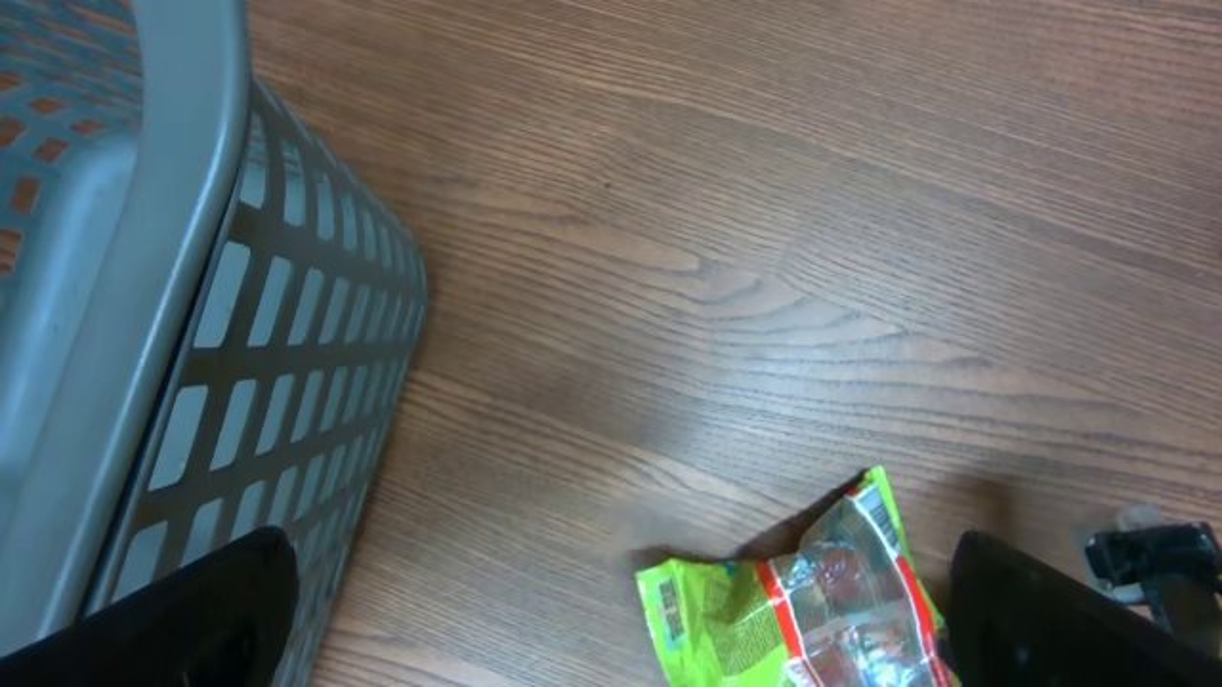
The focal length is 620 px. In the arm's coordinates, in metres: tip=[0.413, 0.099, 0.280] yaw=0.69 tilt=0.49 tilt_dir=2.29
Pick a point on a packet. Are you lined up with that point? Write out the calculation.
Packet: pixel (812, 611)
Where the gripper would land: (619, 418)
Error right in the image: about 0.107 m
Error up in the image: about -0.101 m
Image right, in the arm's axes = (cos(yaw), sin(yaw)) = (cos(0.69), sin(0.69)) = (0.771, 0.637)
Image up, in the arm's axes = (-sin(yaw), cos(yaw)) = (-0.637, 0.771)
Move = error right * image right + error up * image up = 0.107 * (0.771, 0.637) + (-0.101) * (-0.637, 0.771) = (0.147, -0.010) m
New position = tip + move = (0.413, 0.099) + (0.147, -0.010) = (0.560, 0.089) m
Length of the move = sqrt(0.147^2 + (-0.010)^2) = 0.147 m
Lined up (within 0.02 m)? 0.147 >= 0.02, so no
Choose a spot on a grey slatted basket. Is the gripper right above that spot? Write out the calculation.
Grey slatted basket: pixel (172, 325)
Where the gripper would land: (619, 418)
Error right in the image: about -0.077 m
Error up in the image: about 0.036 m
Image right, in the arm's axes = (cos(yaw), sin(yaw)) = (cos(0.69), sin(0.69)) = (0.771, 0.637)
Image up, in the arm's axes = (-sin(yaw), cos(yaw)) = (-0.637, 0.771)
Move = error right * image right + error up * image up = -0.077 * (0.771, 0.637) + 0.036 * (-0.637, 0.771) = (-0.082, -0.021) m
New position = tip + move = (0.413, 0.099) + (-0.082, -0.021) = (0.331, 0.078) m
Length of the move = sqrt((-0.082)^2 + (-0.021)^2) = 0.085 m
Lined up (within 0.02 m)? 0.085 >= 0.02, so no
